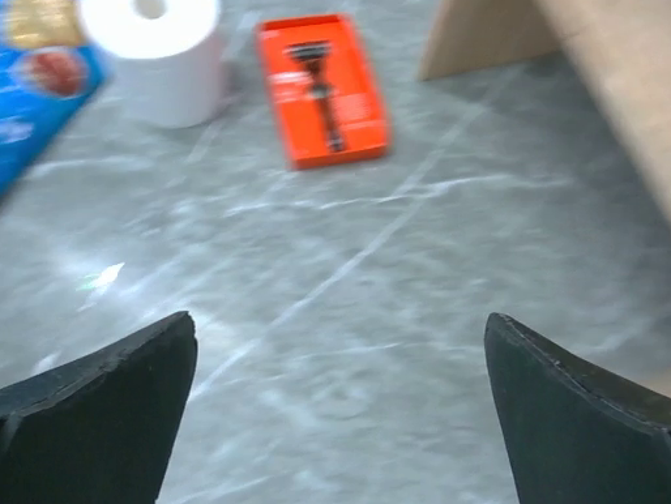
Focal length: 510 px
<question>Roughly where is the white paper-towel roll relative to the camera, in millimeters? Use x right, y down, z forward for the axes and give x, y, z.</question>
<answer>(-182, -219, 442)</answer>
